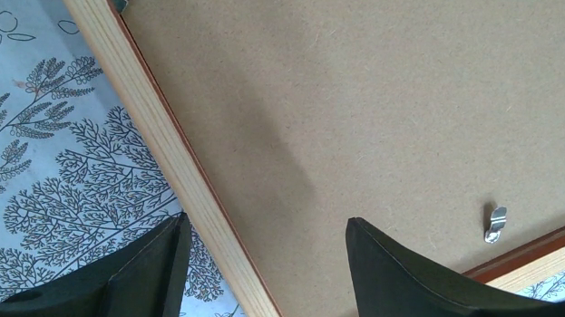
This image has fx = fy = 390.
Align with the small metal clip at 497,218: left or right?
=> Right.
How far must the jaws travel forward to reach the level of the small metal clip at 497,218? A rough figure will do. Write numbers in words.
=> Twenty-four millimetres.
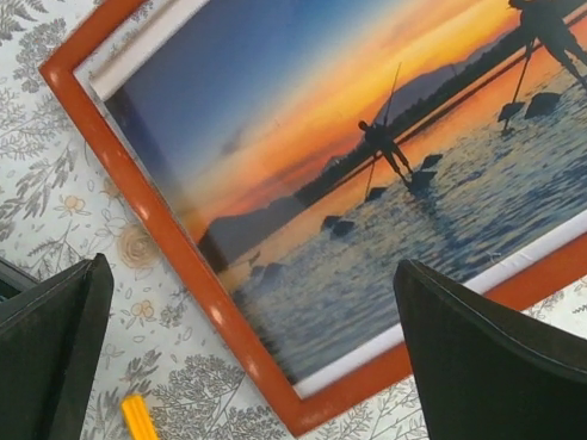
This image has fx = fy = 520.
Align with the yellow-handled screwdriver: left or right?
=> Left.
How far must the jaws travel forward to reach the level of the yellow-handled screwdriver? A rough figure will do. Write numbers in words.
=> Forty-three millimetres.
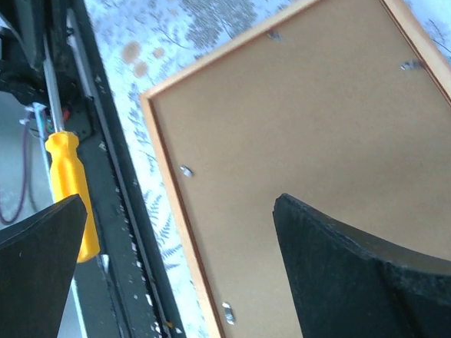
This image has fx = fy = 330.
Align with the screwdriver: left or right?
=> Left.
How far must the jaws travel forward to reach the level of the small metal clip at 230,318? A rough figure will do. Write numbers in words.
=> Twenty-three millimetres.
